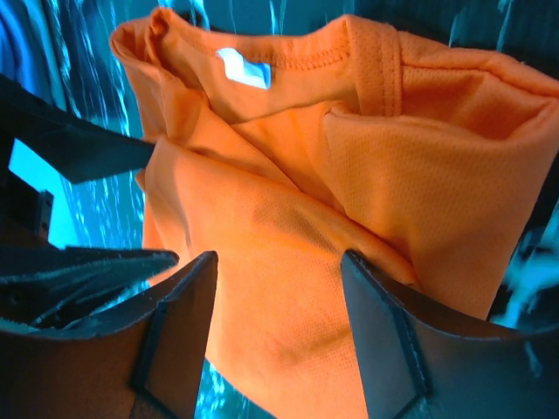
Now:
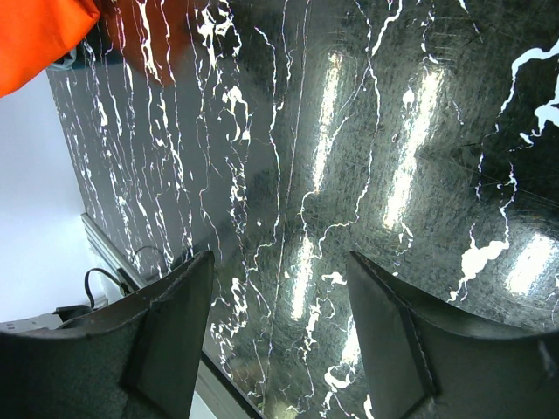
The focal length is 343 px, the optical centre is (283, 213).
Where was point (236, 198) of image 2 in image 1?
hidden
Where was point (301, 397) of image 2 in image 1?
out of view
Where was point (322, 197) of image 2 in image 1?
hidden
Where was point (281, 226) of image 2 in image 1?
hidden
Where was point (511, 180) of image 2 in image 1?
hidden
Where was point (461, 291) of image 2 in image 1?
out of view
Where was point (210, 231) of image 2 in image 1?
hidden
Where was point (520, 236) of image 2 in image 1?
out of view
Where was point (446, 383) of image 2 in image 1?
on the gripper
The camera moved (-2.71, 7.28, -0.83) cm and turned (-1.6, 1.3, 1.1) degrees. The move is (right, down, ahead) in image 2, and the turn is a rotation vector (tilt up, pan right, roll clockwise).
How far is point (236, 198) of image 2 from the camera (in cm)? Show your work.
In image 1: hidden, so can't triangulate
Depth ≈ 30.1 cm
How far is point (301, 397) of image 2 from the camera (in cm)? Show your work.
In image 1: out of view, so can't triangulate
Depth ≈ 34.5 cm
